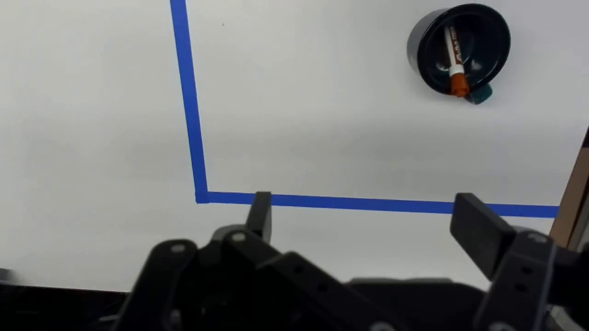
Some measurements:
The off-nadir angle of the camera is 25°.
